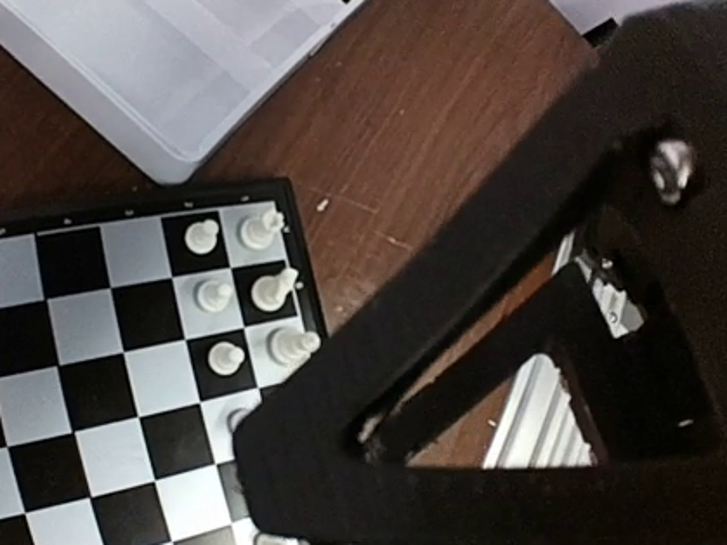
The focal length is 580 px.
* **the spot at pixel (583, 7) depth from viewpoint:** 55.8cm.
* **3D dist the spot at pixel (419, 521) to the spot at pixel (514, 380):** 35.9cm.
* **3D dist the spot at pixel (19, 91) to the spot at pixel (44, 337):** 13.8cm.
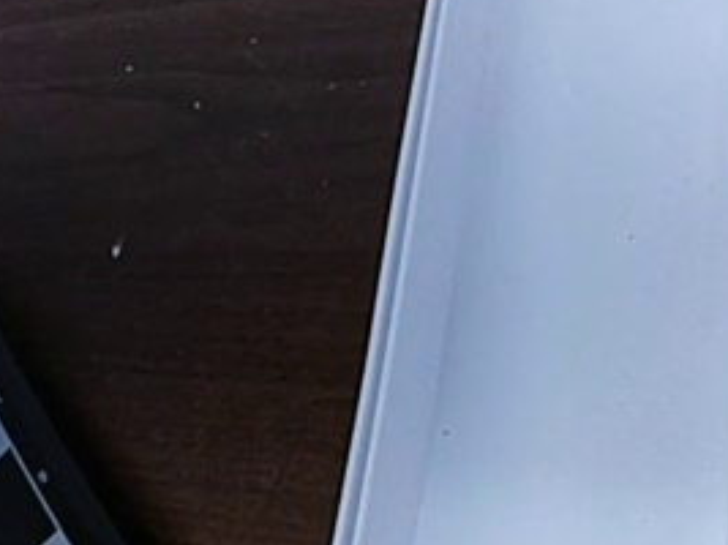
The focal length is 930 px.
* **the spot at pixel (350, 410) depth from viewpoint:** 24.6cm.
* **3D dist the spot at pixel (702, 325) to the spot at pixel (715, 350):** 0.7cm.
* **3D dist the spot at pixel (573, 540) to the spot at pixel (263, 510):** 8.4cm.
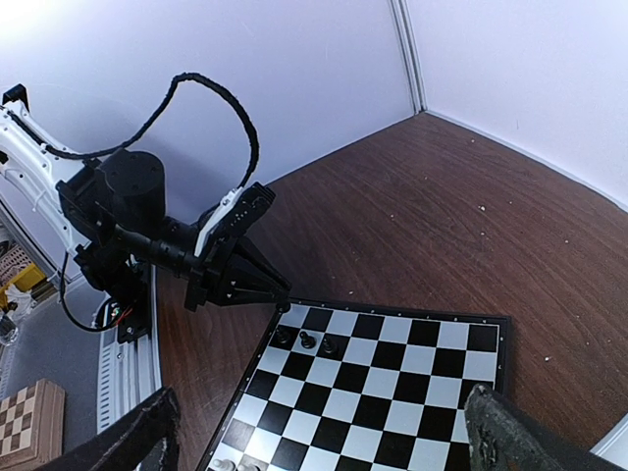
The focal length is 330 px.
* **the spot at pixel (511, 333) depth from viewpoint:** 30.9cm.
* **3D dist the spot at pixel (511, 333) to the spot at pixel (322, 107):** 60.1cm.
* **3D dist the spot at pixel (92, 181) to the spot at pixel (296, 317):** 29.2cm.
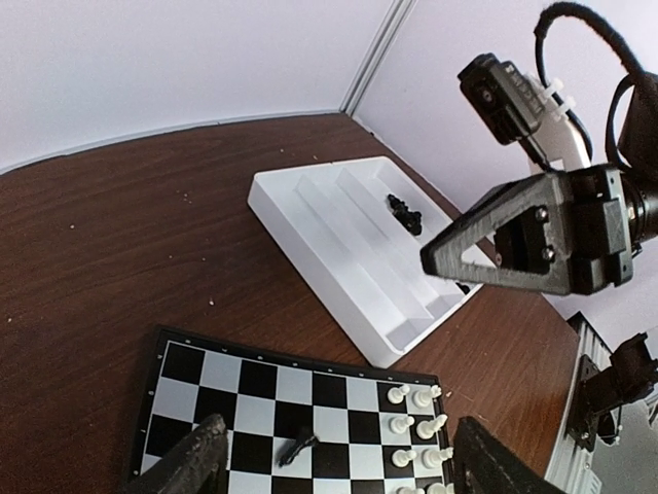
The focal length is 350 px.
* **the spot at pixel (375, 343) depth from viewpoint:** 32.8cm.
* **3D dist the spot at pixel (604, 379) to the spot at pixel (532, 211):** 45.0cm.
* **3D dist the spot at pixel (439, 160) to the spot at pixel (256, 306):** 54.4cm.
